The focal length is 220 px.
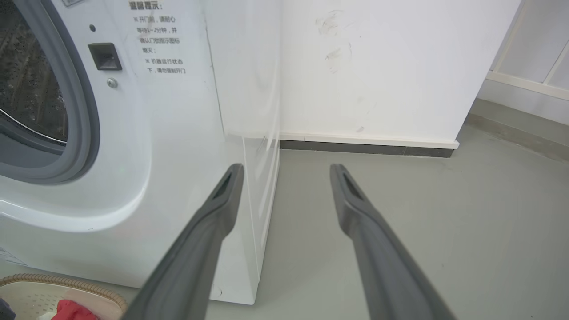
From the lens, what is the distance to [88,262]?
393 mm

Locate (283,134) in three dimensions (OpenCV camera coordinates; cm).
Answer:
(0.3, -9.5, 88.3)

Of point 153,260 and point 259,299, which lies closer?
point 153,260

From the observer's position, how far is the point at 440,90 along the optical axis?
28.85 inches

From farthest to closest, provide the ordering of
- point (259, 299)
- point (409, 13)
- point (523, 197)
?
point (523, 197)
point (409, 13)
point (259, 299)

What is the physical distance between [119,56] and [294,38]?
620 millimetres

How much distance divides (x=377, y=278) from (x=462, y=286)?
61.4 cm

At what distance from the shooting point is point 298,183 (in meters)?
0.762

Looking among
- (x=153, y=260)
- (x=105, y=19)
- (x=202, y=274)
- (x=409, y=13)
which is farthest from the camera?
(x=409, y=13)

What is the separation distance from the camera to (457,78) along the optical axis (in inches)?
27.77

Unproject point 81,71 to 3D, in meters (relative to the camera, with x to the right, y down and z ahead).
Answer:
(-0.186, -0.079, 0.195)

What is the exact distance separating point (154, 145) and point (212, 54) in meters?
0.107

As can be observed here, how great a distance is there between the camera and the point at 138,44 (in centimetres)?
15.4

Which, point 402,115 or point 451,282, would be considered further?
point 402,115

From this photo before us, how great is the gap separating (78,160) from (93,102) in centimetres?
9.3

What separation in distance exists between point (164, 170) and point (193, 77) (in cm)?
11.0

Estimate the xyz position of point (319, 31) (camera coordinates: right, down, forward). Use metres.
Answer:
(0.114, -0.392, 0.678)

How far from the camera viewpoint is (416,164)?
33.28 inches

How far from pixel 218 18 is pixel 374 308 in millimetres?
197

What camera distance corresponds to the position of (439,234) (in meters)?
0.594

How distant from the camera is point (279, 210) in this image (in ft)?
2.183

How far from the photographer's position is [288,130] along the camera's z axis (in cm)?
88.1

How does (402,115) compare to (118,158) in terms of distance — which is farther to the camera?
(402,115)
